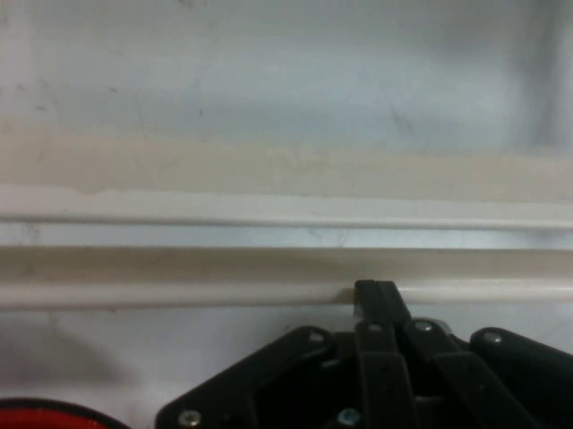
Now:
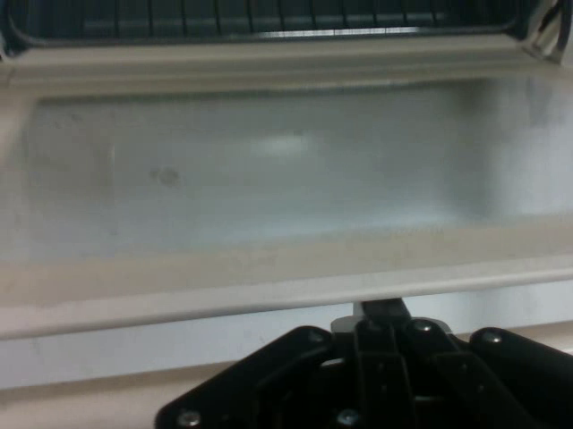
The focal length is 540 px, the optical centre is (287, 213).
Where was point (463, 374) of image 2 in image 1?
on the gripper
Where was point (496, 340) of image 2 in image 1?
on the gripper
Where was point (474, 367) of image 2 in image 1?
on the gripper
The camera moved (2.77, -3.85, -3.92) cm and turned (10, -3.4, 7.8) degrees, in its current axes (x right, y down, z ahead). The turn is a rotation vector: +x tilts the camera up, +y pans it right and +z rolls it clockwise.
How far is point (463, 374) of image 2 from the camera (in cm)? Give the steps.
Match in image 1: it moves with the camera, so can't triangulate
Estimated depth ≈ 10.8 cm
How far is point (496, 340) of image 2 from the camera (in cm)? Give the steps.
Match in image 1: it moves with the camera, so can't triangulate
Estimated depth ≈ 13.3 cm
